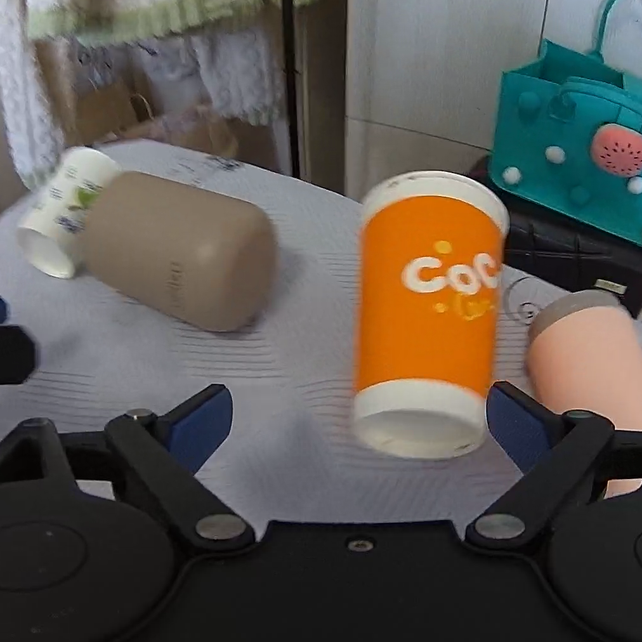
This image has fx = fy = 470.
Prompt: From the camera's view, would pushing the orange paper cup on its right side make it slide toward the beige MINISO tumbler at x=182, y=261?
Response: yes

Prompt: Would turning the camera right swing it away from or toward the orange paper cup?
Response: toward

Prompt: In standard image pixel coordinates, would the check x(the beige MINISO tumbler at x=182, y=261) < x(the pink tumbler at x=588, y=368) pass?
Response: yes

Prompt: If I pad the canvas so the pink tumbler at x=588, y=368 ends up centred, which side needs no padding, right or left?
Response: left

